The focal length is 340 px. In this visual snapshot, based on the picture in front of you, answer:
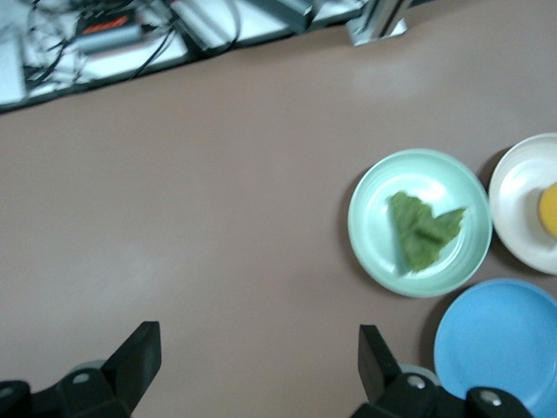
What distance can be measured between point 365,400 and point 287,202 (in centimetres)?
29.0

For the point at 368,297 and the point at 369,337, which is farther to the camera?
the point at 368,297

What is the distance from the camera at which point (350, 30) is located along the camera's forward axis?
513 mm

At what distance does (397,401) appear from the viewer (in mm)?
97

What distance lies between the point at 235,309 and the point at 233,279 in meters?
0.040

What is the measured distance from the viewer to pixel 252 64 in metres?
0.503

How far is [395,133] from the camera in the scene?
49.9 centimetres

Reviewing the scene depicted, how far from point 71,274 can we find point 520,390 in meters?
0.631

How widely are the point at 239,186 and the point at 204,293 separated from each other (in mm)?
155

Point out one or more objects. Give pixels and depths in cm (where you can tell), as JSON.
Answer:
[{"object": "lemon", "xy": [549, 209]}, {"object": "mint plate", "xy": [374, 209], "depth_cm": 47.8}, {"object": "lettuce", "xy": [422, 231], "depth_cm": 46.3}]

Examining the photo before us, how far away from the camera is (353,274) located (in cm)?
47.4

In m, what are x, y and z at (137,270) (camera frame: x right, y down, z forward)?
(-0.197, 0.079, 0.462)

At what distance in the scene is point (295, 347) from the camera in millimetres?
459

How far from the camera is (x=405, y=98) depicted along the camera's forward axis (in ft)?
1.658

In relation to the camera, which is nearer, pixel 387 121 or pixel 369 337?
pixel 369 337

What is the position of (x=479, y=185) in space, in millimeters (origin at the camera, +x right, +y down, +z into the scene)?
(275, -37, 466)

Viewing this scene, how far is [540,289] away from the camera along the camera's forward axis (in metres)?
0.456

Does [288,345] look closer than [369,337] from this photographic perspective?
No
